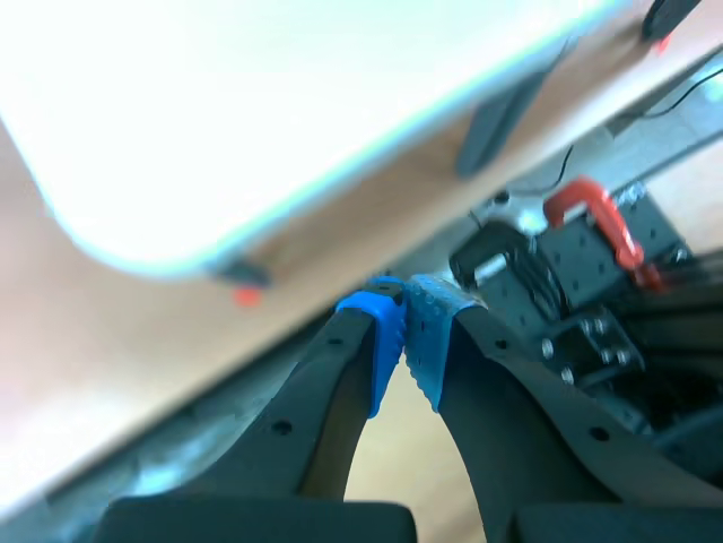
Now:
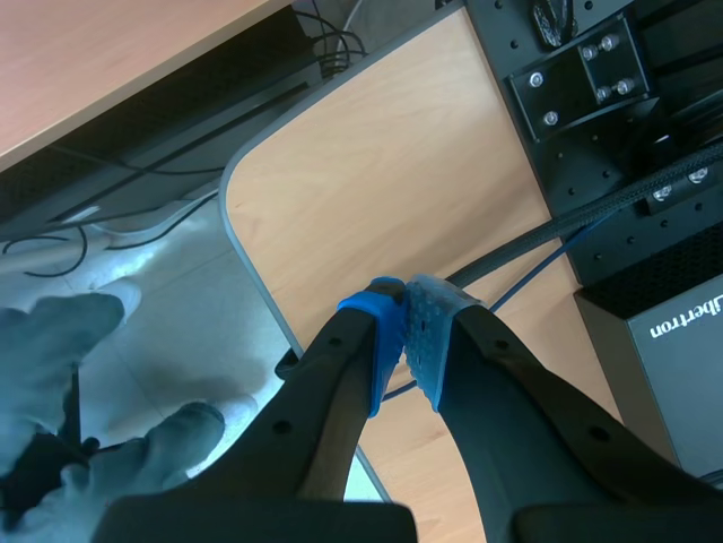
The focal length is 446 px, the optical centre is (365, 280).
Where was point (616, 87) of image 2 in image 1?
[616, 354]
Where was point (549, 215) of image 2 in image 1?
hidden
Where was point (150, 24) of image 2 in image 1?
[234, 330]
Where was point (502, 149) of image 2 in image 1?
hidden
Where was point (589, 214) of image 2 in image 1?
hidden
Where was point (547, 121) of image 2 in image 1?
[565, 379]
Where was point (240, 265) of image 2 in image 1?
hidden
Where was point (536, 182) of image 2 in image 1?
hidden
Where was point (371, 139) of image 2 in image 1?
[416, 405]
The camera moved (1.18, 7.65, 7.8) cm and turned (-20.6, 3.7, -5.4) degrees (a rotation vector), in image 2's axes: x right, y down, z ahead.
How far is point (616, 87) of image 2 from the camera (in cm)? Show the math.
Same point in image 1: (616, 354)
Lens distortion: small
Corrected for the turn = (616, 354) rotated by (20.6, -3.7, 5.4) degrees = (578, 214)
Disparity in y = 214 - 87 = 127 px
Pixels from centre = 214 - 280 = -66 px
Depth = (focal length * move down - pixels from centre * move ahead) / disparity = (446 * 7.65 - (-66) * 7.8) / 127 = (3411.9 - (-514.8)) / 127 = 3926.7 / 127 = 30.9 cm
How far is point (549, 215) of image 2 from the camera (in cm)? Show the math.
Same point in image 1: hidden, so can't triangulate
Depth by eye ~ 36.8 cm
